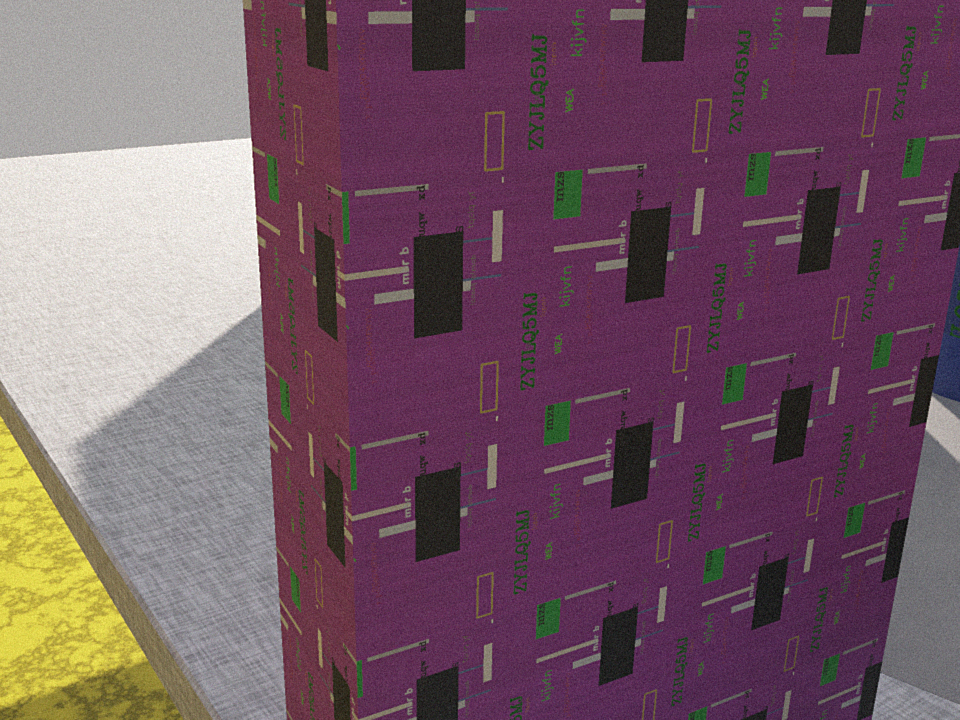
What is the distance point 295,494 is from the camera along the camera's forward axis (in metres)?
0.277

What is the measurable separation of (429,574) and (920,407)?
0.565ft

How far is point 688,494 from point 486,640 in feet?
0.227

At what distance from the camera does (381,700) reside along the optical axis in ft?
0.861

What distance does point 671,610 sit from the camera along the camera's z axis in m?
0.305

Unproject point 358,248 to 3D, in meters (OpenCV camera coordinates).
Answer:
(-0.025, -0.023, 0.219)

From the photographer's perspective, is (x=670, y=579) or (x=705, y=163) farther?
(x=670, y=579)

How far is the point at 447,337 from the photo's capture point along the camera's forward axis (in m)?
0.237

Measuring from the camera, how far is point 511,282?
0.790 feet

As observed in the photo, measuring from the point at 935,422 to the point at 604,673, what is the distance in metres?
0.402

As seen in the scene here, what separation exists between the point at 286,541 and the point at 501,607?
6.4 centimetres

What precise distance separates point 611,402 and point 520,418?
0.088 feet

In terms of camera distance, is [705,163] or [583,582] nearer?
[705,163]

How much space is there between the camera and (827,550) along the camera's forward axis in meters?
0.332

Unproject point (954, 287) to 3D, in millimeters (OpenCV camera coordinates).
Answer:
(288, -44, 639)

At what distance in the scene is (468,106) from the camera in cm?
22.1

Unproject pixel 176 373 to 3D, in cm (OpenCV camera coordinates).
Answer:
(-19.5, 0.9, 67.6)

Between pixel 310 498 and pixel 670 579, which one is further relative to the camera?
pixel 670 579

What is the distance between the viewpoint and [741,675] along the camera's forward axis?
331 mm

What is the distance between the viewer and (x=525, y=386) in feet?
0.828
